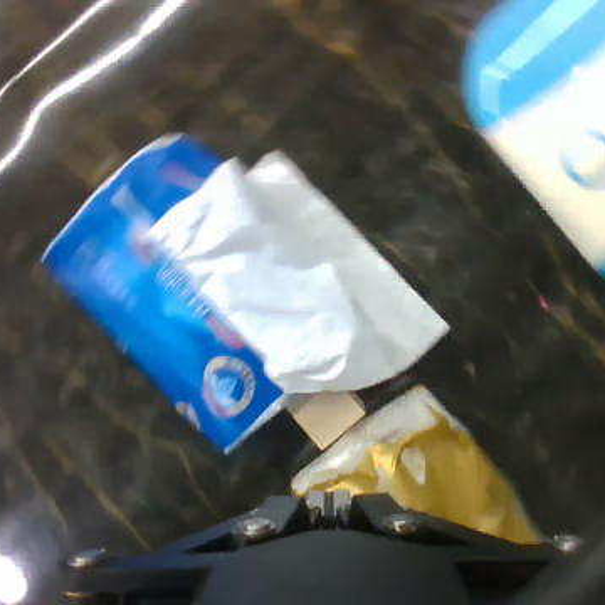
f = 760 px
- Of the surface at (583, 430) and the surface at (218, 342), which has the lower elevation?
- The surface at (583, 430)
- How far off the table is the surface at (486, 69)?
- Approx. 1.9 cm
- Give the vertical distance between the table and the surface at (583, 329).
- Approx. 0.0 cm
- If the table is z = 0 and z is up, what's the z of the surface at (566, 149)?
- Approx. 2.9 cm
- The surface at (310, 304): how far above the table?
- Approx. 4.6 cm
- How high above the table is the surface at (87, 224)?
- Approx. 3.8 cm
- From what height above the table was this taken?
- Approx. 42.7 cm
